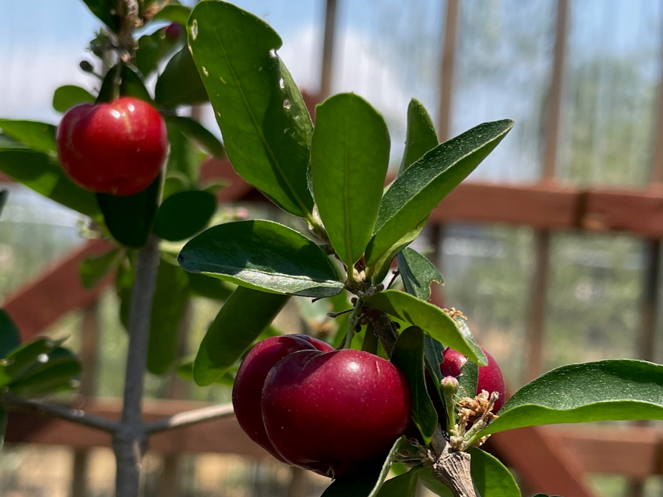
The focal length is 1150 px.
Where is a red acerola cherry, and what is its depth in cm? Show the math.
Pixel: (335, 410)
Edge pixels: (261, 413), (410, 403)
Span in the image = sqrt((410 - 261)^2 + (413 - 403)^2) = 149 px
Real span ≈ 2.0 cm
Distance = focal length * real span / span in the image = 1150 * 2.0 / 149 = 15.4 cm
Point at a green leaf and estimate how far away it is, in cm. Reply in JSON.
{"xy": [607, 396], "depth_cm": 15.8}
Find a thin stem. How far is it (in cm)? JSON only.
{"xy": [133, 389], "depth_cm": 25.3}
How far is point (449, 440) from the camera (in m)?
0.162
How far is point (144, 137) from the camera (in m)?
0.210
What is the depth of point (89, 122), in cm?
20.8
